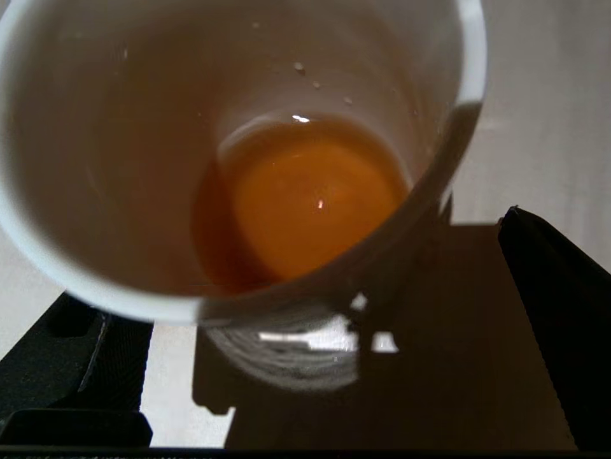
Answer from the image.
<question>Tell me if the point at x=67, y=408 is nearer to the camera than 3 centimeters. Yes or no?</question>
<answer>No.</answer>
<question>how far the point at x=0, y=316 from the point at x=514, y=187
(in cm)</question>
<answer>About 20.4 centimeters.</answer>
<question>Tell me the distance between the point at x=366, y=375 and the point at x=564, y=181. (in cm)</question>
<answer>About 9.5 centimeters.</answer>
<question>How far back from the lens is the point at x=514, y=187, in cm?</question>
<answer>About 14.1 centimeters.</answer>
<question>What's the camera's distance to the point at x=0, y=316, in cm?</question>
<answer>About 16.5 centimeters.</answer>
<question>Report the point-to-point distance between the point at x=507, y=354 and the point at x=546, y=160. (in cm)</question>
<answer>About 6.9 centimeters.</answer>
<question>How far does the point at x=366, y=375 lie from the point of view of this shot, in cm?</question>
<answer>About 13.5 centimeters.</answer>
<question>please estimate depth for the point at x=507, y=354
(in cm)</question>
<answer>About 12.8 centimeters.</answer>
